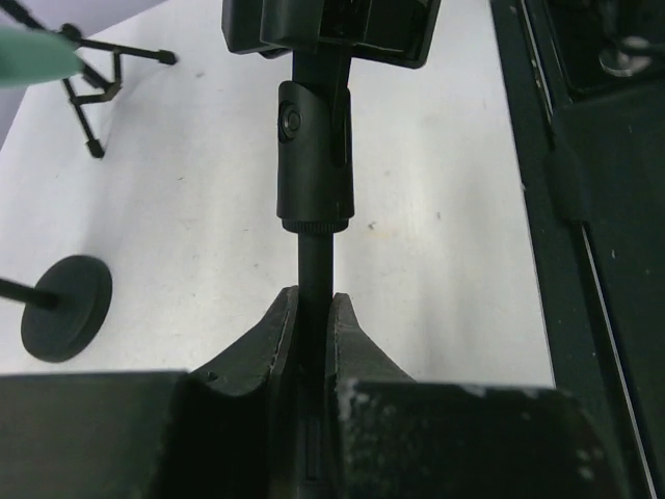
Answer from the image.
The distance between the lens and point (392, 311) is 278 mm.
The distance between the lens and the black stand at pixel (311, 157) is 113 mm.
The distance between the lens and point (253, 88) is 429 mm.
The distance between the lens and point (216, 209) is 382 mm.
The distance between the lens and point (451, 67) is 337 mm.
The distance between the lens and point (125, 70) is 554 mm.
